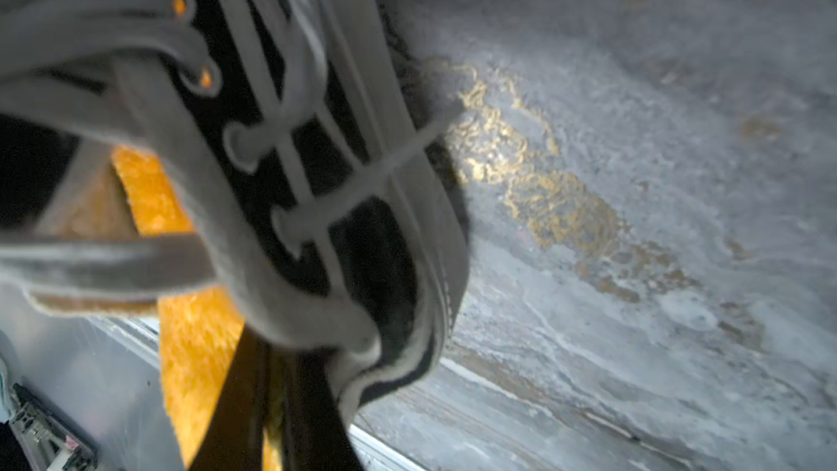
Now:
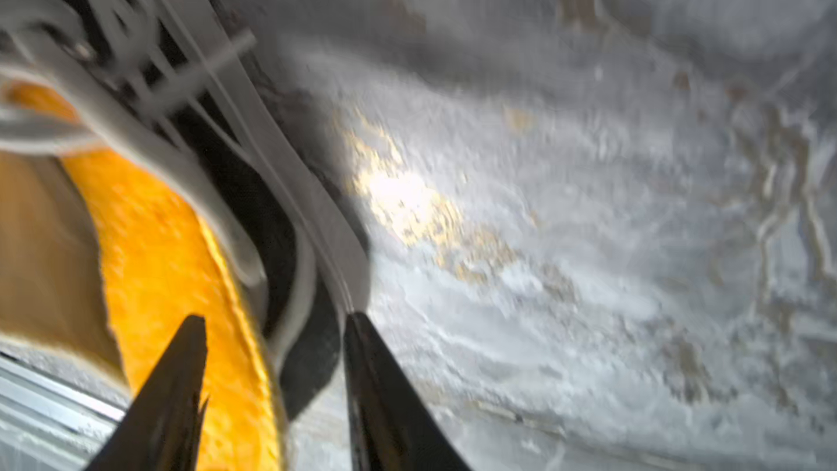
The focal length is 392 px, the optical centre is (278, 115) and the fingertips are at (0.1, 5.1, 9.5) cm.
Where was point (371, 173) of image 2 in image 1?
[513, 163]
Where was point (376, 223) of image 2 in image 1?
[504, 216]
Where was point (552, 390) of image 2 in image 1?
[690, 425]
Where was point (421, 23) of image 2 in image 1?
out of view
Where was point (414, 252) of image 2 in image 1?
[547, 255]
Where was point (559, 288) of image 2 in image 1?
[741, 329]
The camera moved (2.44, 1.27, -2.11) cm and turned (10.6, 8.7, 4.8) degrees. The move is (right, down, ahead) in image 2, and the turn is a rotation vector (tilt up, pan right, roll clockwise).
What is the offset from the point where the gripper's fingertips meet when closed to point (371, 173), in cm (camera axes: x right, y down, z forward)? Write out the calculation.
Same point in image 1: (513, 163)
Lens distortion: small
Corrected for the turn = (513, 163) rotated by (-10.6, -8.7, -4.8) degrees = (451, 216)
Parallax in x = 451 − 371 = 80 px
Pixels from centre = 451 − 278 = 173 px
Depth = (focal length × move right − pixels from centre × move ahead) ÷ parallax = (392 × 2.44 − 173 × (-2.11)) ÷ 80 = (956.48 − (-365.03)) ÷ 80 = 1321.51 ÷ 80 = 16.5 cm
Right of the camera = (x − centre x) × depth ÷ focal length = (371 − 278) × 16.5 ÷ 392 = 3.9 cm
Down from the camera = (y − centre y) × depth ÷ focal length = (173 − 115) × 16.5 ÷ 392 = 2.4 cm
Offset = (right, down, depth) − fingertips = (3.9, 2.4, 16.5) − (0.1, 5.1, 9.5) = (3.8, -2.7, 7.0) cm
If I closed now, would that point be between the fingertips? no
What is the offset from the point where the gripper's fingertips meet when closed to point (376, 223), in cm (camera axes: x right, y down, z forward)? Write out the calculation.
Same point in image 1: (504, 216)
Lens distortion: small
Corrected for the turn = (504, 216) rotated by (-10.6, -8.7, -4.8) degrees = (452, 270)
Parallax in x = 452 − 376 = 76 px
Pixels from centre = 452 − 278 = 174 px
Depth = (focal length × move right − pixels from centre × move ahead) ÷ parallax = (392 × 2.44 − 174 × (-2.11)) ÷ 76 = (956.48 − (-367.14)) ÷ 76 = 1323.62 ÷ 76 = 17.4 cm
Right of the camera ≈ 4.4 cm
Down from the camera ≈ 4.5 cm
Offset = (right, down, depth) − fingertips = (4.4, 4.5, 17.4) − (0.1, 5.1, 9.5) = (4.3, -0.6, 7.9) cm
If I closed now, would that point be between the fingertips? no
